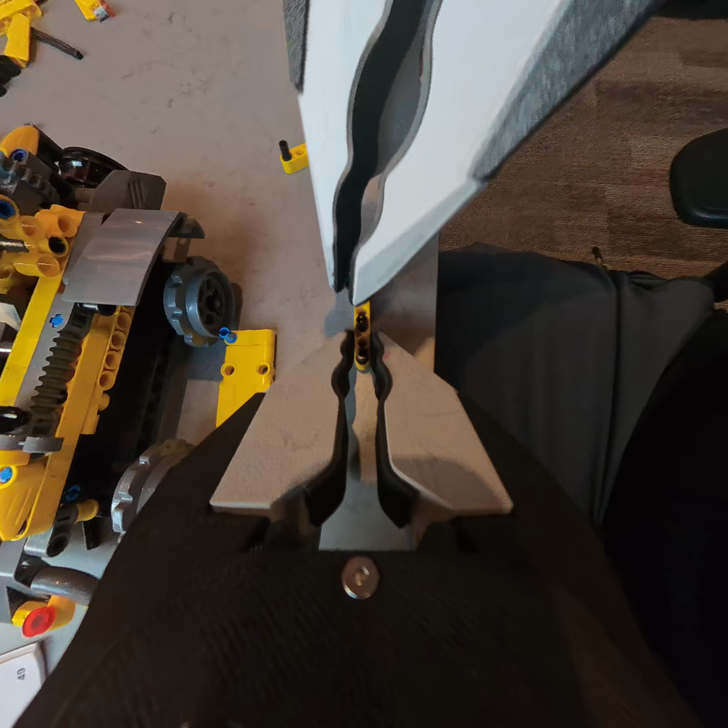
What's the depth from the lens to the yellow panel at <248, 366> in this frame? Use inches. 5.7 in
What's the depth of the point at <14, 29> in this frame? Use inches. 8.1 in
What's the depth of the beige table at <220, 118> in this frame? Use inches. 7.5 in
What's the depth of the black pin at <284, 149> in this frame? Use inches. 6.6 in
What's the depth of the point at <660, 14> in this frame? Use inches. 4.7 in
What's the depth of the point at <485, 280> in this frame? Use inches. 10.8 in
